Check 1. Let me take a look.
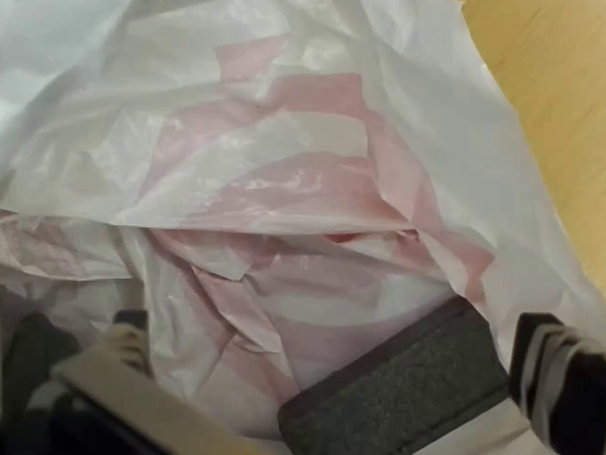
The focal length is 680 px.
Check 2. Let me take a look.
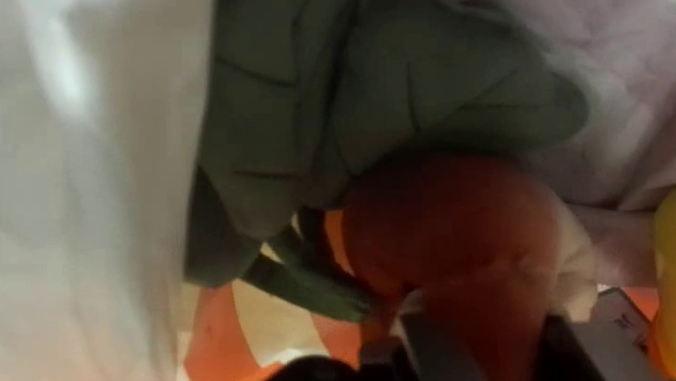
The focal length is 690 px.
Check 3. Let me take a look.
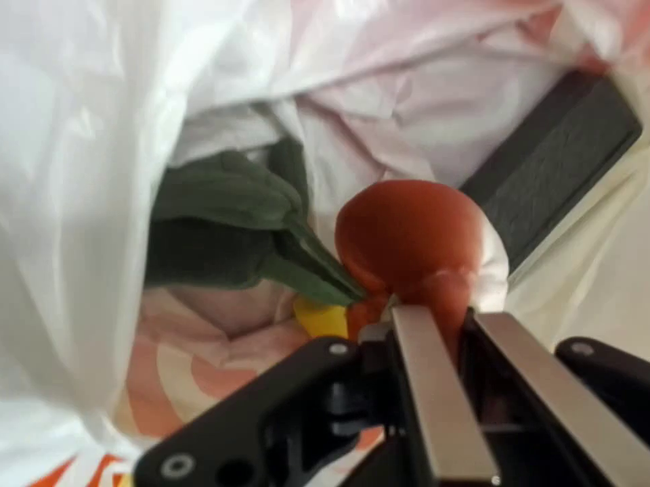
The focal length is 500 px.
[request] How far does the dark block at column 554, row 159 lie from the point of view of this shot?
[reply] Looks like 29.5 centimeters.
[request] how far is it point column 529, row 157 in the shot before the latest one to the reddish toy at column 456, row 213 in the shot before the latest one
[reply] They're about 3.7 centimeters apart.
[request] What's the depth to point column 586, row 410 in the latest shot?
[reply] I'd estimate 8.9 centimeters.
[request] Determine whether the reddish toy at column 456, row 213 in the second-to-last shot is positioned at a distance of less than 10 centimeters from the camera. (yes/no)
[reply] No
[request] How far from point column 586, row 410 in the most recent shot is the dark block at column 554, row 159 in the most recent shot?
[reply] ~23.9 centimeters
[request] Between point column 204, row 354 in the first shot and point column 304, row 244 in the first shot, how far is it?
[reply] About 8.6 centimeters.
